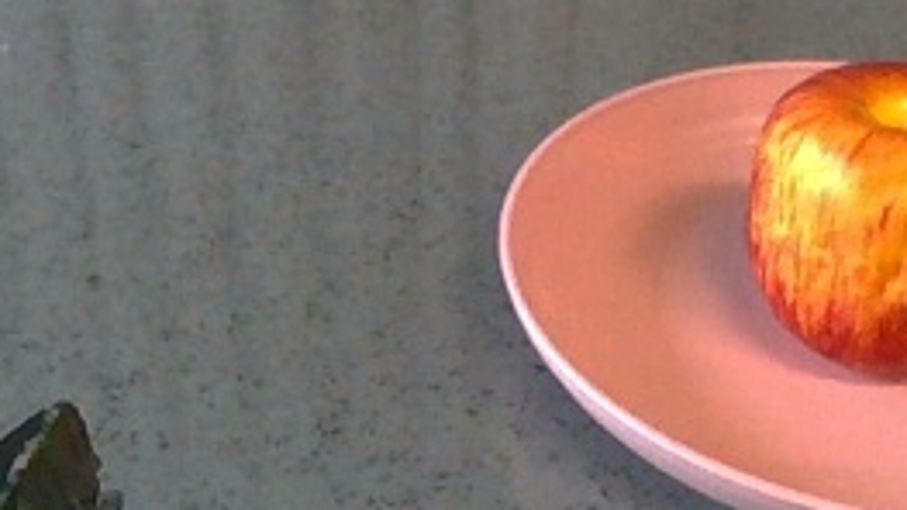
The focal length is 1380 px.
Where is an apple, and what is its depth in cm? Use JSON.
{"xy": [905, 222], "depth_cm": 29.9}
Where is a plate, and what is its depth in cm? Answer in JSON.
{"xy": [632, 287], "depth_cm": 36.0}
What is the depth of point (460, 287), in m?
0.371
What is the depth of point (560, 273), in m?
0.347
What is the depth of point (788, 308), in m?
0.325
